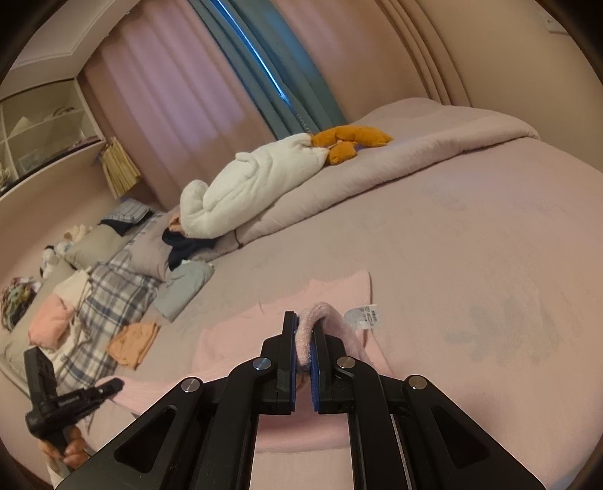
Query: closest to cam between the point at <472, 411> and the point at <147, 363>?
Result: The point at <472, 411>
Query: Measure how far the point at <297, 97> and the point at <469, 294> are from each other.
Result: Approximately 49.9 inches
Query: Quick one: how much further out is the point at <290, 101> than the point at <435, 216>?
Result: Approximately 26.9 inches
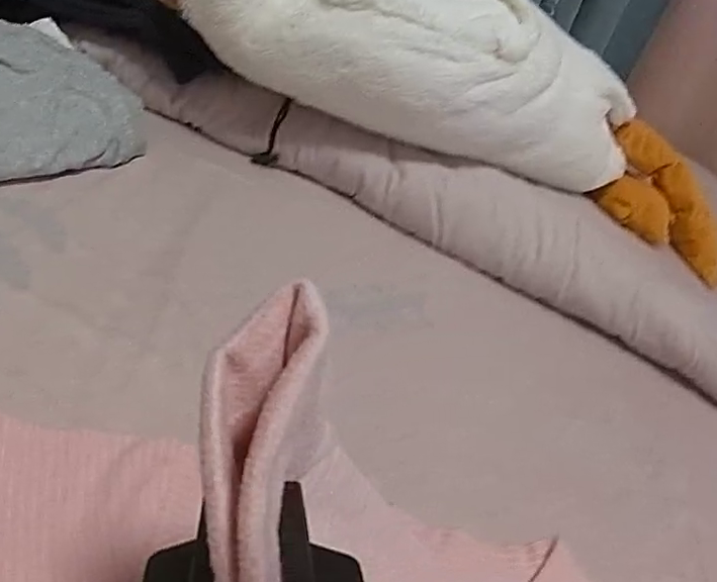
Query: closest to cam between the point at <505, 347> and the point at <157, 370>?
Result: The point at <157, 370>
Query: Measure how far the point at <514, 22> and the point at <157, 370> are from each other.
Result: Approximately 17.0 inches
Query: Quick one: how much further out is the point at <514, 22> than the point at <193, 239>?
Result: Approximately 3.9 inches
